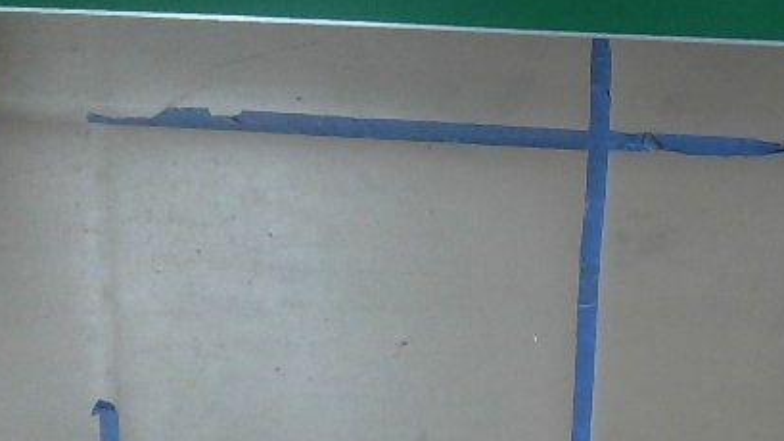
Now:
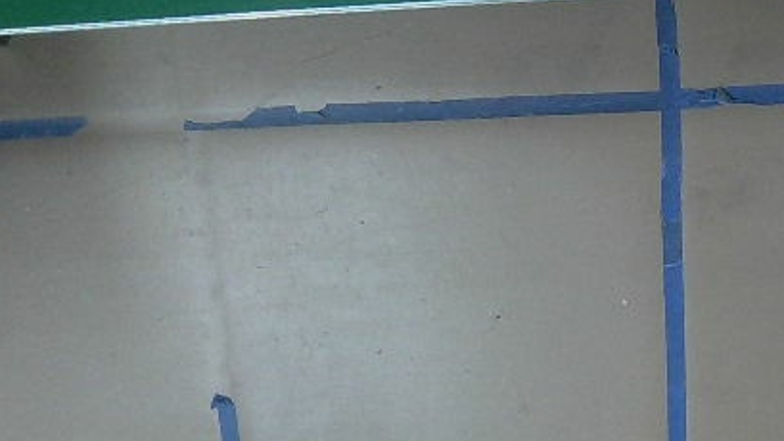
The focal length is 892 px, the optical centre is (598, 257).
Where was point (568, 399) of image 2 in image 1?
[469, 433]
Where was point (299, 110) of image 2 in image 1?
[213, 113]
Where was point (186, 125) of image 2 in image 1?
[90, 117]
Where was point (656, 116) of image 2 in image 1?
[582, 155]
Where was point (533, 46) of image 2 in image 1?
[464, 73]
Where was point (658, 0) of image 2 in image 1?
[595, 43]
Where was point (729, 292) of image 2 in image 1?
[641, 338]
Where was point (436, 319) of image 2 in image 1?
[339, 341]
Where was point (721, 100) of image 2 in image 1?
[649, 146]
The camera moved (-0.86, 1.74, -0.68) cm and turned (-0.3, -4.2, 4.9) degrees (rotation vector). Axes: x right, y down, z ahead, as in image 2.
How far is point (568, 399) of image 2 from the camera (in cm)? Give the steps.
In image 1: (469, 433)
Lens distortion: small
Without the rotation = (469, 433) rotated by (0.3, 4.2, -4.9) degrees = (550, 434)
Parallax in y = 434 − 399 = 35 px
Pixels from centre = 434 − 257 = 177 px
Depth = (focal length × move down − pixels from centre × move ahead) / parallax = (892 × 1.74 − 177 × (-0.68)) / 35 = (1552.08 − (-120.36)) / 35 = 1672.44 / 35 = 47.8 cm
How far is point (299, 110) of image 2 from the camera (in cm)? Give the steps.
In image 1: (213, 113)
Lens distortion: small
Without the rotation = (213, 113) rotated by (0.3, 4.2, -4.9) degrees = (277, 142)
Parallax in y = 142 − 110 = 32 px
Pixels from centre = 142 − 257 = -115 px
Depth = (focal length × move down − pixels from centre × move ahead) / parallax = (892 × 1.74 − (-115) × (-0.68)) / 32 = (1552.08 − 78.2) / 32 = 1473.88 / 32 = 46.1 cm
